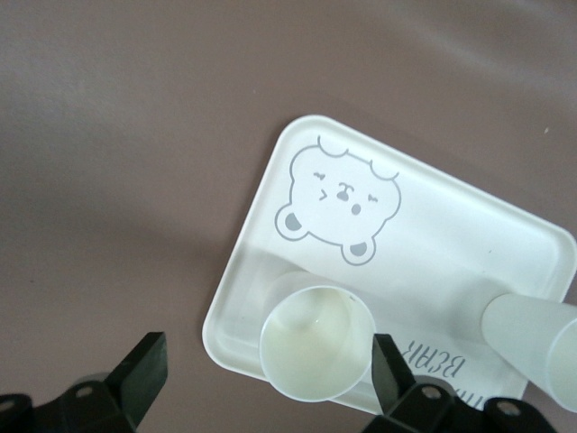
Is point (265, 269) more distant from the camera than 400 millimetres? No
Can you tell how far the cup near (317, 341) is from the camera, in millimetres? Roughly 281 millimetres.
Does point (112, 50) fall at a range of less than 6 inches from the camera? No
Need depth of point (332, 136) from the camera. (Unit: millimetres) 290 millimetres from the camera.
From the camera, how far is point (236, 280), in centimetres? Maybe 28.8 centimetres.
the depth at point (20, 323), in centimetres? I'd estimate 27.0 centimetres.
